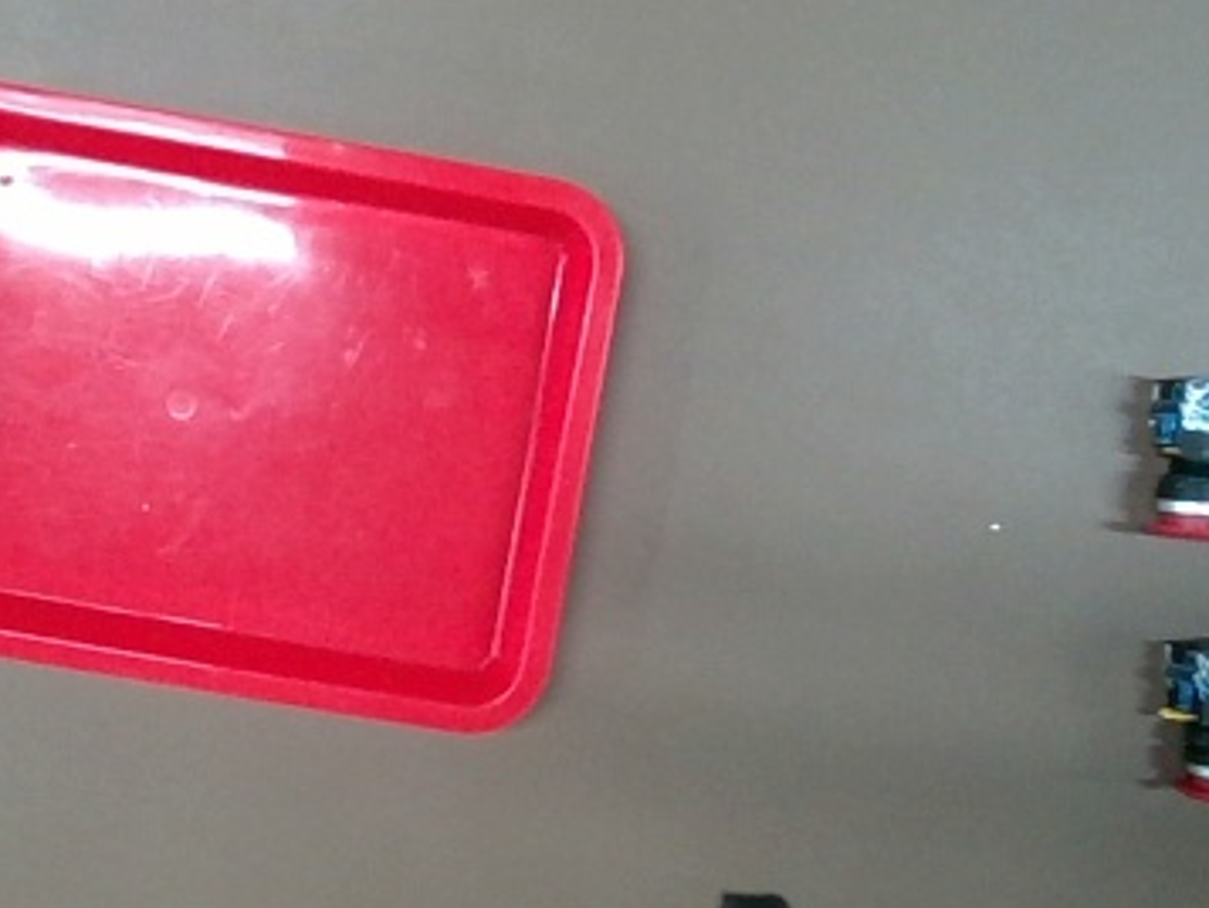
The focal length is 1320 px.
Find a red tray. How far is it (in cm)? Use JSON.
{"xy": [242, 394], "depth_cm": 64.3}
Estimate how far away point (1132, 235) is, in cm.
64.4
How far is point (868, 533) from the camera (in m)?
0.657
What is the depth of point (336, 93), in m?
0.630
